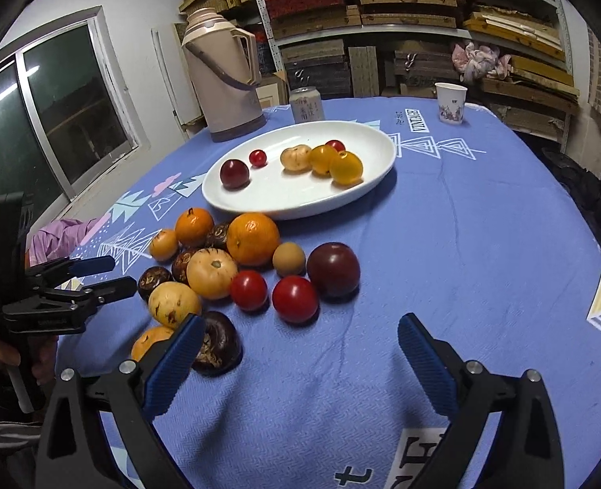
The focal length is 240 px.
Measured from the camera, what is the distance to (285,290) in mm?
159

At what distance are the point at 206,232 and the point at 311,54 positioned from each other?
56.43 inches

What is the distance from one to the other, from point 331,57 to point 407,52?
44.3 cm

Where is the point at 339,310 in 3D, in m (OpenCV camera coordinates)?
(0.028, 0.047, 0.169)

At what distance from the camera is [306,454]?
0.099 m

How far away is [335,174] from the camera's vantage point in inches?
10.16

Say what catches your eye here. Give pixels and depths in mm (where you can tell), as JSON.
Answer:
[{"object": "white oval plate", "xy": [371, 182], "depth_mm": 219}, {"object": "window", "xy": [58, 107]}, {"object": "dark plum", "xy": [333, 269], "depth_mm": 158}, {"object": "chestnut", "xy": [218, 347], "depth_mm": 146}]

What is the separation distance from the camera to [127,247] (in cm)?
30.3

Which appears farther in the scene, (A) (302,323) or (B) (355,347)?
(A) (302,323)

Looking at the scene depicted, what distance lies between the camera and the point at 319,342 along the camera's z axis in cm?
15.5

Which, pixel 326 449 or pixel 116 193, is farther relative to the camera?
pixel 116 193

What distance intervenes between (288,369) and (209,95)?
0.607 m

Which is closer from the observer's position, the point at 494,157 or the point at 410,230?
the point at 410,230

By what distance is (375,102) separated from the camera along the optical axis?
564mm

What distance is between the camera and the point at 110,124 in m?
1.036

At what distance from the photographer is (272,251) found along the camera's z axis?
0.665 ft

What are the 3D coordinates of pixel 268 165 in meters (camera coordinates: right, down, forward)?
(-0.048, -0.121, 0.356)

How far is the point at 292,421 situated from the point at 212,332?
8.0 centimetres
